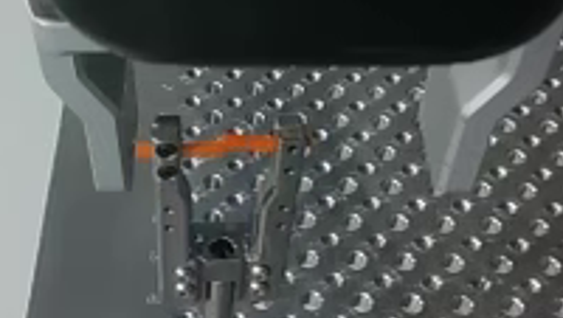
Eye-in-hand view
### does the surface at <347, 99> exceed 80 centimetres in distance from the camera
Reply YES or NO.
NO.

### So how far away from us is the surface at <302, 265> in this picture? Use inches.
14.3 inches.

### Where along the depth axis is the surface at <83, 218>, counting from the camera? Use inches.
14.3 inches.

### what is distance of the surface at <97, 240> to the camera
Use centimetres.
35.6 centimetres.

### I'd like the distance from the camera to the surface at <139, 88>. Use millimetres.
417 millimetres.

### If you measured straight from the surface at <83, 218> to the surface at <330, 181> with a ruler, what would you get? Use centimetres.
11.1 centimetres.

